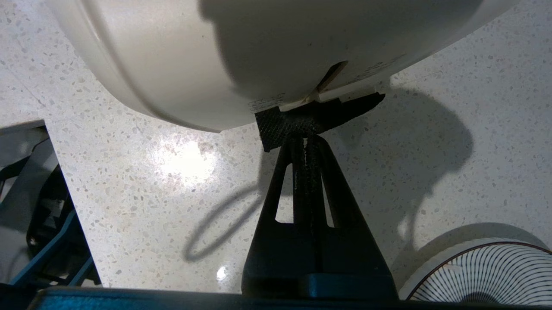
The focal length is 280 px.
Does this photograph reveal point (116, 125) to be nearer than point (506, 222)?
Yes

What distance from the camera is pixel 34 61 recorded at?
20.3cm

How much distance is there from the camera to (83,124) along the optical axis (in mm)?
211

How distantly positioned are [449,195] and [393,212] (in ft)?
0.17

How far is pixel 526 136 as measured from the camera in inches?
9.55

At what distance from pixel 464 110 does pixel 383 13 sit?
0.720 feet

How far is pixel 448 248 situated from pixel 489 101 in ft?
0.43

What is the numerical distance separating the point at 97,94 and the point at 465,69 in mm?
295

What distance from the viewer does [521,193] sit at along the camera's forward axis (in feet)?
0.82

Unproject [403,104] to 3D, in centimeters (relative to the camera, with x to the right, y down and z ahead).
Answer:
(10.4, -4.2, 23.1)

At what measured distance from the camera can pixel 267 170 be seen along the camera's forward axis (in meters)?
0.23

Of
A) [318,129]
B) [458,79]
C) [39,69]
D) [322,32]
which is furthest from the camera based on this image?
[458,79]

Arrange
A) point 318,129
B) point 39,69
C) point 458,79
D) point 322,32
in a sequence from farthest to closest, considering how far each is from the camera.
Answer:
point 458,79
point 39,69
point 318,129
point 322,32

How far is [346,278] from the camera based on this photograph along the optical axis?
2.57 inches

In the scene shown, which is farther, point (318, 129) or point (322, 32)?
point (318, 129)

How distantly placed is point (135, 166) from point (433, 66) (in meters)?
0.26

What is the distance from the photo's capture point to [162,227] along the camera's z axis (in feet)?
0.75

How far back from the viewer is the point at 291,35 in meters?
0.06

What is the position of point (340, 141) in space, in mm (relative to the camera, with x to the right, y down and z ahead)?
(52, -12, 230)

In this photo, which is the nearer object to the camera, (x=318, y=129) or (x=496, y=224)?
(x=318, y=129)

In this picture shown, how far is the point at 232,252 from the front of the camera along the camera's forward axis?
9.28 inches

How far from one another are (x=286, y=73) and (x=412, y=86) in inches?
7.63

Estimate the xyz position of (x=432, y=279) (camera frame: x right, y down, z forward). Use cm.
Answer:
(13.2, 10.6, 23.6)
